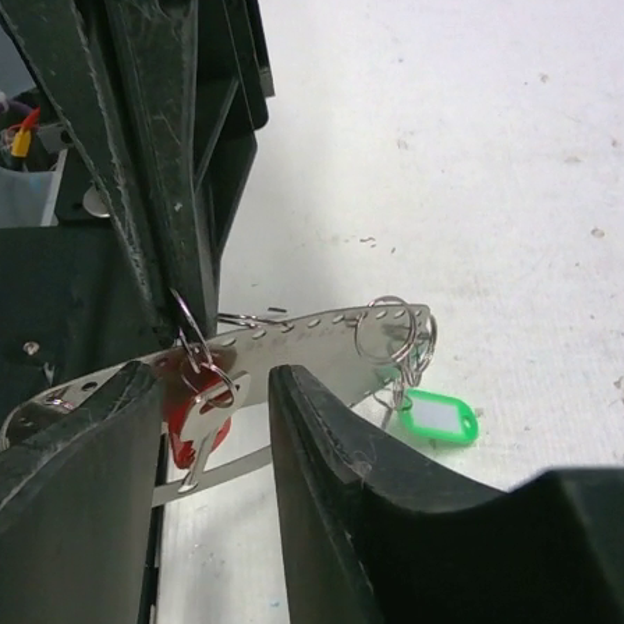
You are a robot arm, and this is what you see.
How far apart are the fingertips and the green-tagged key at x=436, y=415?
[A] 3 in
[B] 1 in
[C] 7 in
[C] 7 in
